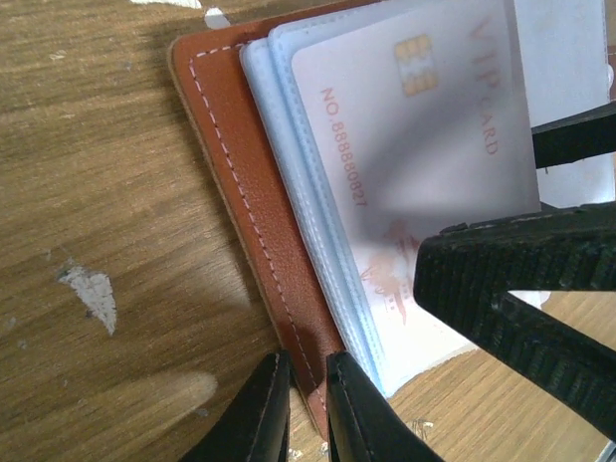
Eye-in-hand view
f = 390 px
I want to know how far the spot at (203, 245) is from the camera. 8 cm
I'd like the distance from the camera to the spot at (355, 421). 6 cm
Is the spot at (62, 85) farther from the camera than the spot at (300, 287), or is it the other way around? the spot at (300, 287)
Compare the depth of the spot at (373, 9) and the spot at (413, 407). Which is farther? the spot at (413, 407)
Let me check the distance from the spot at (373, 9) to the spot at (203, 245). 6 cm
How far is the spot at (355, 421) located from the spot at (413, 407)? 7 cm
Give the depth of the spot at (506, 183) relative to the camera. 10 cm
